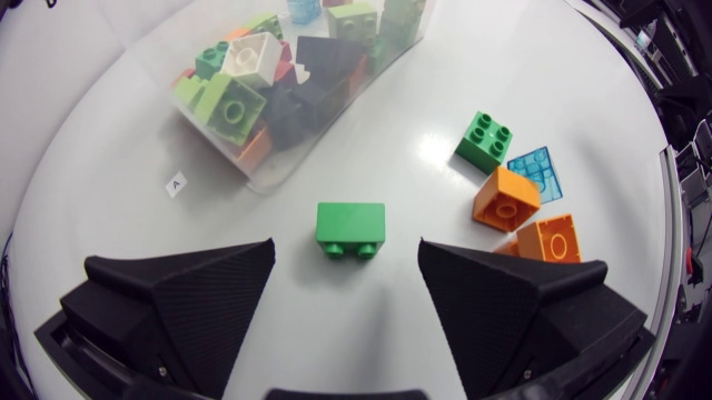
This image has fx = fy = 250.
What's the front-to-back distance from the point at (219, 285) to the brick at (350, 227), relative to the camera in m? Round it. 0.05
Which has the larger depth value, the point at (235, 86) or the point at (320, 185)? point at (320, 185)
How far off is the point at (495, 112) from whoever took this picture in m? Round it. 0.18
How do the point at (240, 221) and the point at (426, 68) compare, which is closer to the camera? point at (240, 221)
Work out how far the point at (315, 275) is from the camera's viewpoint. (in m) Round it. 0.13
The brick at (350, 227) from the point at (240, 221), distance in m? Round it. 0.08
